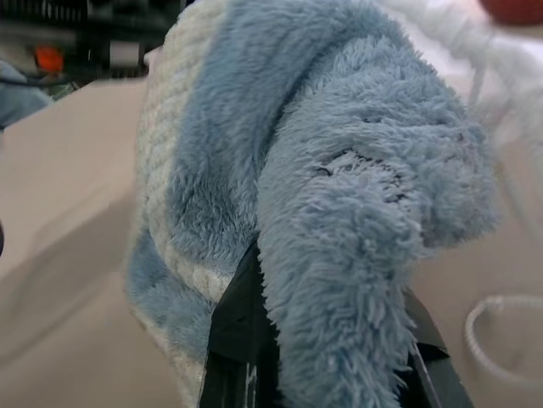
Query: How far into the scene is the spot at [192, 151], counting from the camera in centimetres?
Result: 8.5 cm
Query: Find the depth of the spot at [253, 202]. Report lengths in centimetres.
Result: 8.0 cm
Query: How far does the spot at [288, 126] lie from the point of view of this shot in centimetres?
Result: 7.2 cm
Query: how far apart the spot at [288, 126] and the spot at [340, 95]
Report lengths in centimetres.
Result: 1.2 cm
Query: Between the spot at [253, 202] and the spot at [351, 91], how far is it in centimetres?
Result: 3.3 cm
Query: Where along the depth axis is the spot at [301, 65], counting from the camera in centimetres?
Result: 7.6 cm
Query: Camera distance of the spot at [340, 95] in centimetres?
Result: 6.6 cm
